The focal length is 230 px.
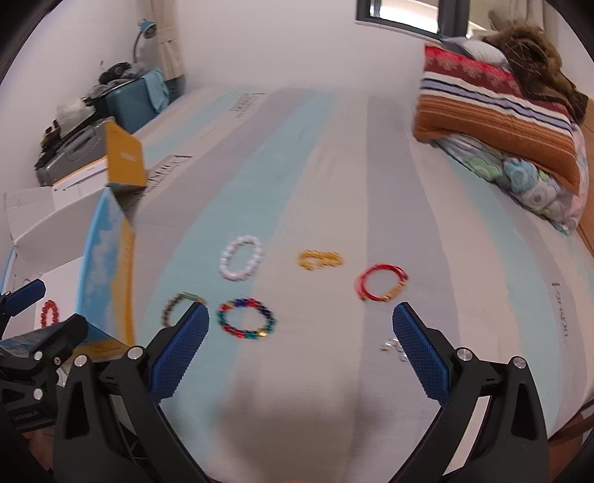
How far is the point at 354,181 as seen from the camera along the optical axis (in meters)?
0.478

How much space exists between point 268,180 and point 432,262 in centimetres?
35.6

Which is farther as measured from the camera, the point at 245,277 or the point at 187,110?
the point at 187,110

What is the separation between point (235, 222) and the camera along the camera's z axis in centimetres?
37.5

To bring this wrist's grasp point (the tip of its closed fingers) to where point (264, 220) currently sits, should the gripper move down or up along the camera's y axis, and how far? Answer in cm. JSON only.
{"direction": "up", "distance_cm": 7.2}

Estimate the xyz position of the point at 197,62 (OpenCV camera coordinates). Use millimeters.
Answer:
(-591, -1003, 880)

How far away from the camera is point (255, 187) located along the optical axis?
0.449 metres

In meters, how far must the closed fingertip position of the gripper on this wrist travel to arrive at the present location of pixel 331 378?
0.150

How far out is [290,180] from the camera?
0.468 meters

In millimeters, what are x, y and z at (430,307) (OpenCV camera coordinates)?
(179, 92, 276)

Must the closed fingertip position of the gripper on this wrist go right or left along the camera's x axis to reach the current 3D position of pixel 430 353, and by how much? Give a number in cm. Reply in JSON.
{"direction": "right", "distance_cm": 4.7}

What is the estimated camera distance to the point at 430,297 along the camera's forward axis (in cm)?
28.8

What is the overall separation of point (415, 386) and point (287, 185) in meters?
0.414

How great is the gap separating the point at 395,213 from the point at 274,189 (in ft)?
0.793

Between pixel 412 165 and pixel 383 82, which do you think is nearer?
pixel 412 165

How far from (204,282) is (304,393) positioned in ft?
0.640

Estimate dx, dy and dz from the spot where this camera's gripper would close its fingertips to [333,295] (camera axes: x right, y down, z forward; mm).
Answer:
(38, 32, 162)

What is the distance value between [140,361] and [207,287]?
245 mm

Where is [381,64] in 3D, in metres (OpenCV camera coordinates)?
(0.367, -0.830, 0.781)

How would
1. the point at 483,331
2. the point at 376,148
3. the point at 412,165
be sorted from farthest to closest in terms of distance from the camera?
the point at 376,148 > the point at 412,165 > the point at 483,331

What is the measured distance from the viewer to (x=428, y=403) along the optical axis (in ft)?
0.627

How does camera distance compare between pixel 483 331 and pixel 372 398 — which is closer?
pixel 372 398

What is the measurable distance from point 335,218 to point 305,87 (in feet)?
3.030

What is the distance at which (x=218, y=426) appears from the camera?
177 millimetres

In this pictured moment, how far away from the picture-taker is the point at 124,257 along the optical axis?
0.922 ft

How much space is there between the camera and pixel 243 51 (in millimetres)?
832

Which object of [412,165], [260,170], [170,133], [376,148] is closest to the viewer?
[260,170]
